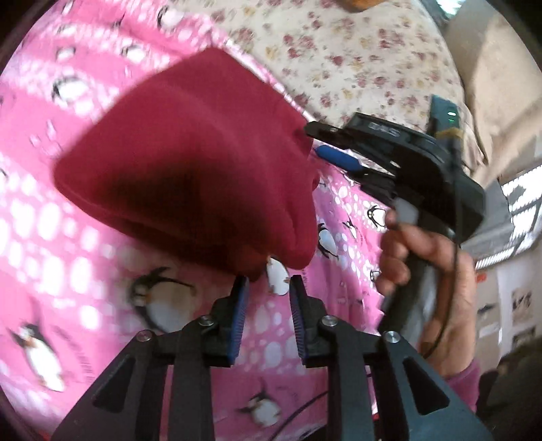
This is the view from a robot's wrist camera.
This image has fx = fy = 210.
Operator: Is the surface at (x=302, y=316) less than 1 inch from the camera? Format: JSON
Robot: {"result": false}
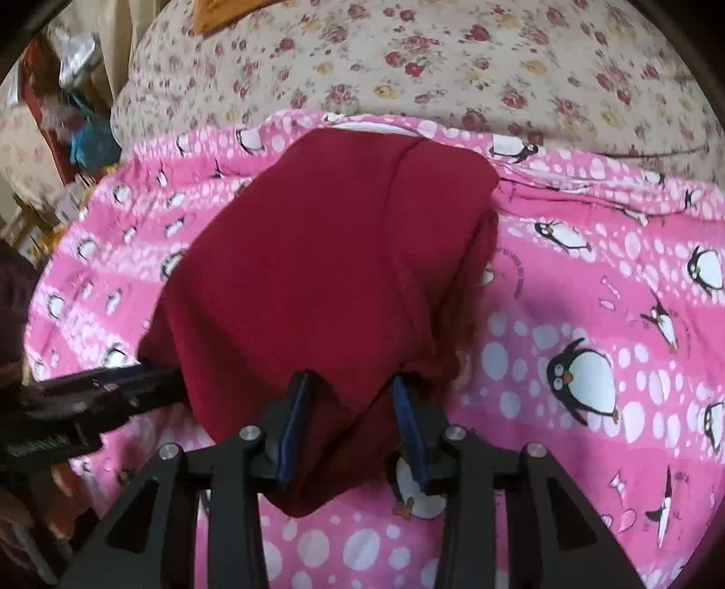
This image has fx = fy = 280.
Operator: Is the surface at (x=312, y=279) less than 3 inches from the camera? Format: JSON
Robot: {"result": false}
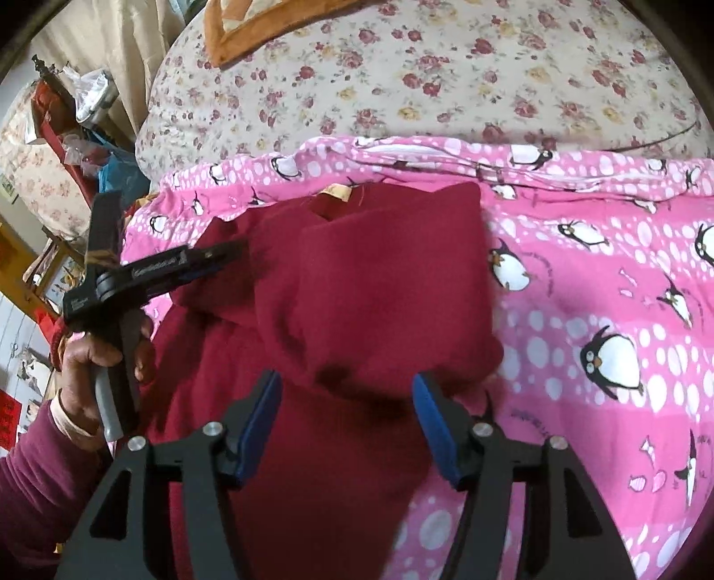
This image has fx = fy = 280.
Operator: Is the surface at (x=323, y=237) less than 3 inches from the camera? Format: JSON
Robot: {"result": false}
